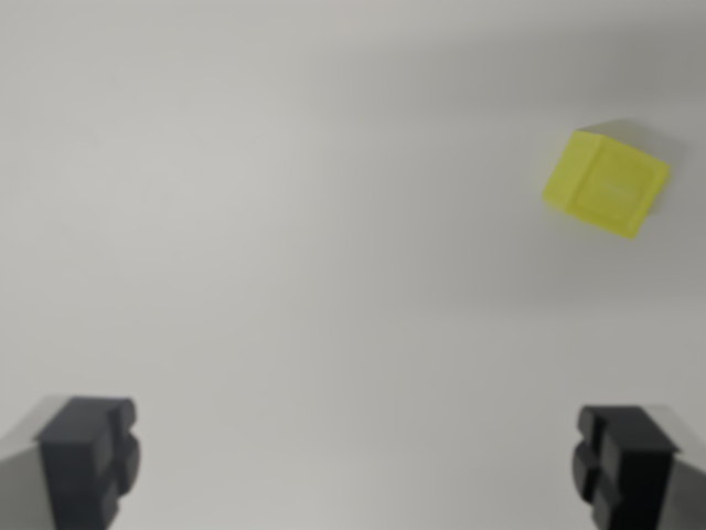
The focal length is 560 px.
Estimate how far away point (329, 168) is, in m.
0.427
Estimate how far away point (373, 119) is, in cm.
41.5
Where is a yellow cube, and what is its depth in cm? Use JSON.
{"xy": [607, 182], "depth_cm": 37.1}
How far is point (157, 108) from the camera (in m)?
0.417
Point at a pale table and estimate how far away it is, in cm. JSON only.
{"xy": [276, 221], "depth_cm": 44.0}
